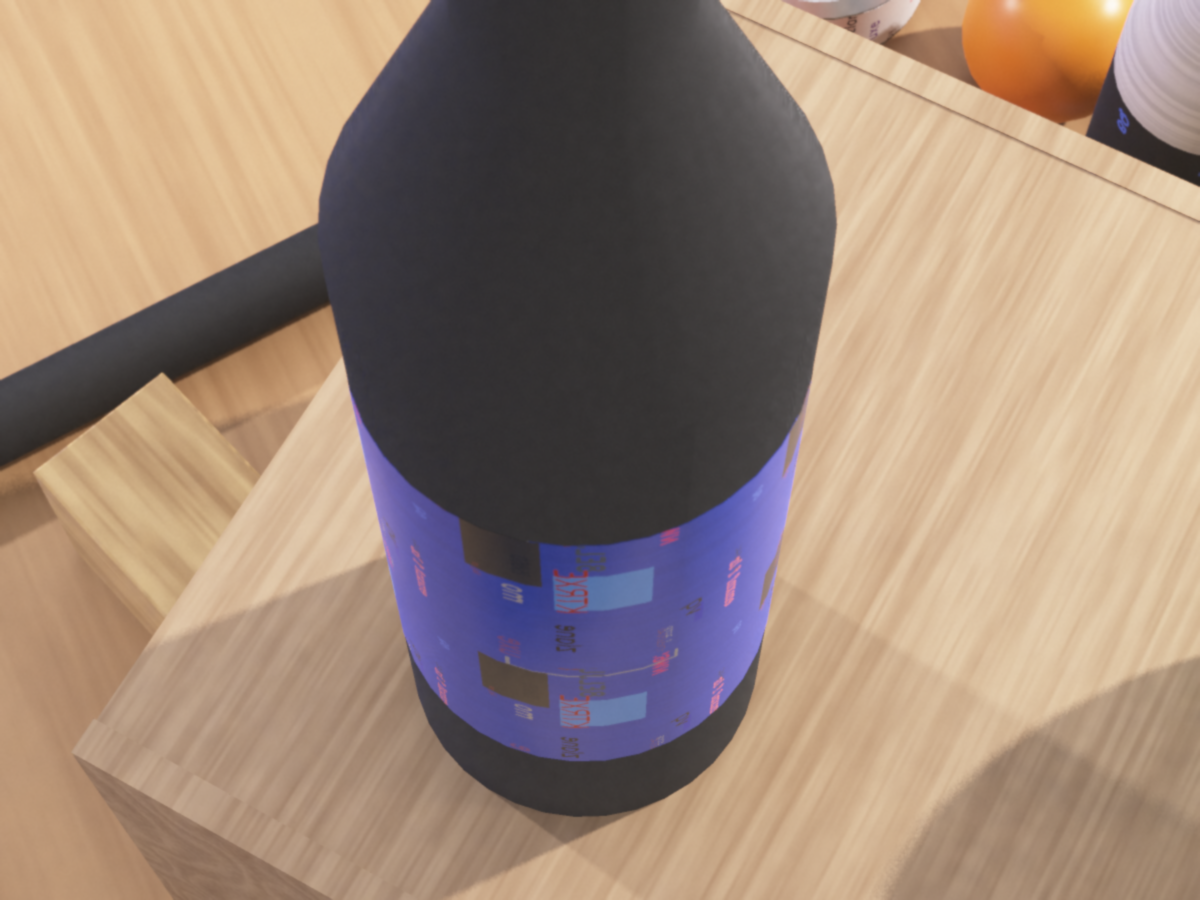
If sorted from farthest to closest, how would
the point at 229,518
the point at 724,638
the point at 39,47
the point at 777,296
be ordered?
1. the point at 39,47
2. the point at 229,518
3. the point at 724,638
4. the point at 777,296

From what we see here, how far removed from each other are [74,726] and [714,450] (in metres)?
0.42

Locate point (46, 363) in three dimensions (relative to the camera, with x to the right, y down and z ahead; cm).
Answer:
(-17.7, -2.8, 73.0)

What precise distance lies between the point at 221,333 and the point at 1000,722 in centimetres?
33.6

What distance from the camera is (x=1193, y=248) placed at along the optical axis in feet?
1.79

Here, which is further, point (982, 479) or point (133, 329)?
point (133, 329)

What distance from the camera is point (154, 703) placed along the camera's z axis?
0.50m

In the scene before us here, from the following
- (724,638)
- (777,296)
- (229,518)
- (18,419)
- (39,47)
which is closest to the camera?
(777,296)

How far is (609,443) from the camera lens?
12.49 inches

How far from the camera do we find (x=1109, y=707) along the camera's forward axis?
19.54 inches

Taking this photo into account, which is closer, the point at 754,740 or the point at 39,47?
the point at 754,740

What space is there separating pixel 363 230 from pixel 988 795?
233mm

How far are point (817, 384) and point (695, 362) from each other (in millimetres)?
220

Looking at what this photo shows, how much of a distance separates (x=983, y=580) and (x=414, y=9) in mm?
391

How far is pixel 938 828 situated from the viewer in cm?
48.5

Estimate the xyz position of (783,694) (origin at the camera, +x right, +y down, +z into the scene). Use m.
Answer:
(0.040, 0.053, 0.498)

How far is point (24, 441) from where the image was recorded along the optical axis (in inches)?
28.58

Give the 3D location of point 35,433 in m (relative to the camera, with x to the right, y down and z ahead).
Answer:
(-0.180, -0.005, 0.726)

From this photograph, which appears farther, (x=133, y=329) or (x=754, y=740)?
(x=133, y=329)

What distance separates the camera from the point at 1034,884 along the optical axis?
1.574 feet

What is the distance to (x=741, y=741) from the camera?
493mm

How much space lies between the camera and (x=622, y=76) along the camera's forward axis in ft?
0.91

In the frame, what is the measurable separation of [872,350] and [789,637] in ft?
0.24
